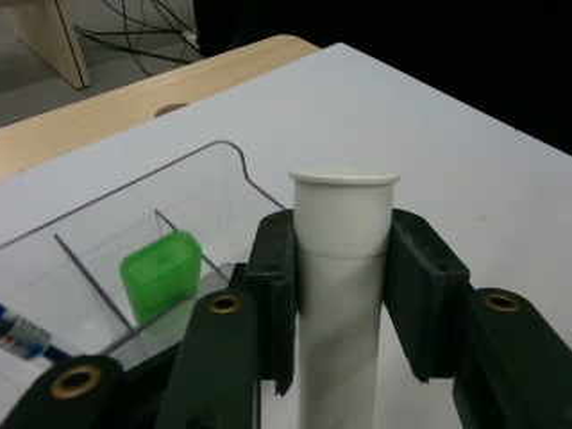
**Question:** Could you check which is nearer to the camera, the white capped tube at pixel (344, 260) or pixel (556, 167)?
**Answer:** the white capped tube at pixel (344, 260)

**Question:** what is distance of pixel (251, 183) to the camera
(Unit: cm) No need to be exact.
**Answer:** 19 cm

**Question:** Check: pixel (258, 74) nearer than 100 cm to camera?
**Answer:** yes

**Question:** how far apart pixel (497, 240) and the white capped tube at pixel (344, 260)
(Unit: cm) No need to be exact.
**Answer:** 27 cm

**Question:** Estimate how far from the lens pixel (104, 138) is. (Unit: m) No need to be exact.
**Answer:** 0.34 m

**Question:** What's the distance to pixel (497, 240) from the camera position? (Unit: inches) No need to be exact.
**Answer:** 12 in

